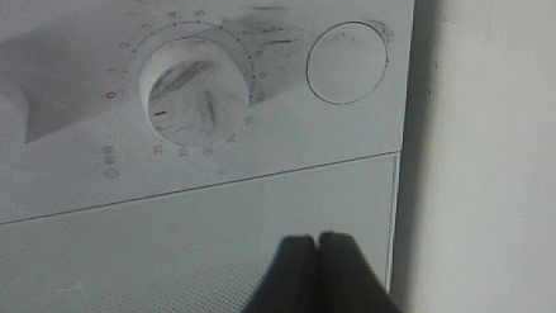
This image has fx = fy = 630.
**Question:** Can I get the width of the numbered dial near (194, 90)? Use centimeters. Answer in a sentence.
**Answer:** The width across the numbered dial near (194, 90) works out to 3.5 centimeters.

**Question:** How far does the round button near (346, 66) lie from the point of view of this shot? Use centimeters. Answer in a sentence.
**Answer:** The z-distance from the camera to the round button near (346, 66) is 25.6 centimeters.

